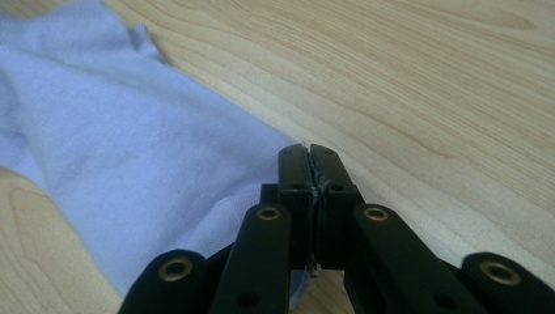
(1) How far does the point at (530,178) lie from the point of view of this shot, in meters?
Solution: About 0.119 meters.
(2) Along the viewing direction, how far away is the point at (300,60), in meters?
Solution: About 0.148 meters.
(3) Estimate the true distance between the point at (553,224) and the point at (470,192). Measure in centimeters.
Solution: About 3.1 centimeters.
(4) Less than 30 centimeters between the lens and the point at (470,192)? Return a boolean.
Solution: True
